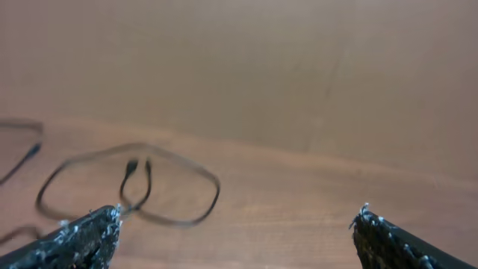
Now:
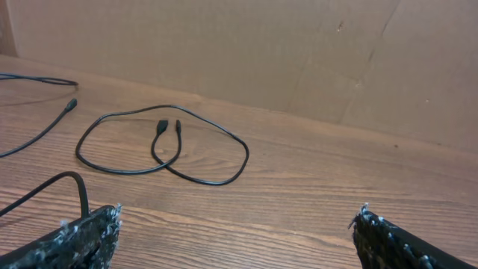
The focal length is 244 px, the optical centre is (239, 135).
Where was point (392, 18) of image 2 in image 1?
[342, 58]
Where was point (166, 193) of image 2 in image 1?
[136, 237]
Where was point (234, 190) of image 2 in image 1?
[205, 227]
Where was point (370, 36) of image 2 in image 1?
[325, 74]
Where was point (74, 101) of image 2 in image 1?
[37, 145]
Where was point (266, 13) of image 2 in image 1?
[230, 55]
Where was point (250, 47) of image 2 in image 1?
[218, 85]
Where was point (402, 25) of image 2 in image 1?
[351, 64]
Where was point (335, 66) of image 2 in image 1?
[297, 101]
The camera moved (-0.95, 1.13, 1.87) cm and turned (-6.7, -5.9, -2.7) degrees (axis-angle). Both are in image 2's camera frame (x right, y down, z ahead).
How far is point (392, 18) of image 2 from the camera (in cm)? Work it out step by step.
In image 1: (342, 58)
Lens distortion: small
With the camera's turn undone = (342, 58) rotated by (6.7, 5.9, 2.7) degrees = (383, 26)
Disparity in x = 383 - 392 = -9 px, too small to triangulate
Estimated depth ~ 51.9 cm
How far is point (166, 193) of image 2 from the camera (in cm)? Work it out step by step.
In image 1: (136, 237)
Lens distortion: small
With the camera's turn undone = (136, 237) rotated by (6.7, 5.9, 2.7) degrees = (164, 198)
Disparity in y = 198 - 193 = 5 px, too small to triangulate
Estimated depth ~ 31.7 cm
